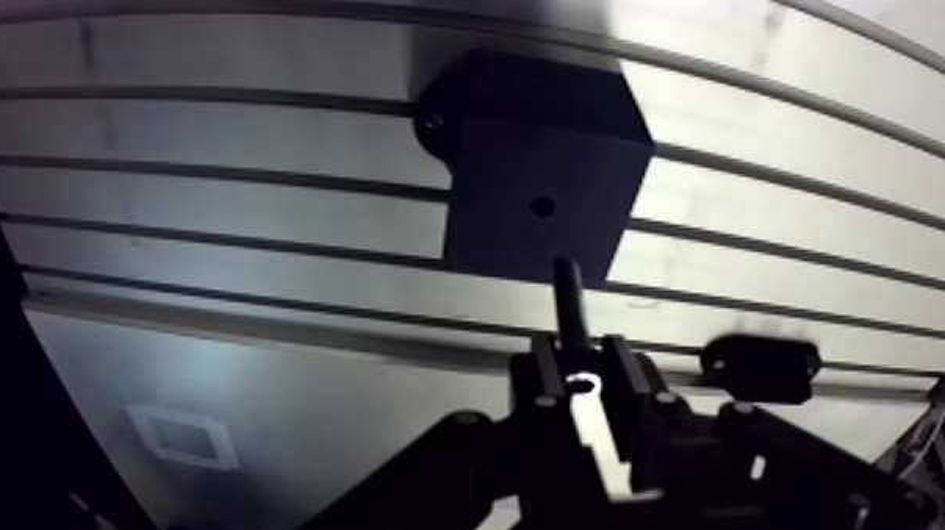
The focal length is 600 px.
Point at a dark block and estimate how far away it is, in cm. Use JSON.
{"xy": [543, 128], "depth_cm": 21.5}
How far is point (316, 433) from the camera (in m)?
0.473
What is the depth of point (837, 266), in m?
0.346
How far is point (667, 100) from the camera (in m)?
0.274
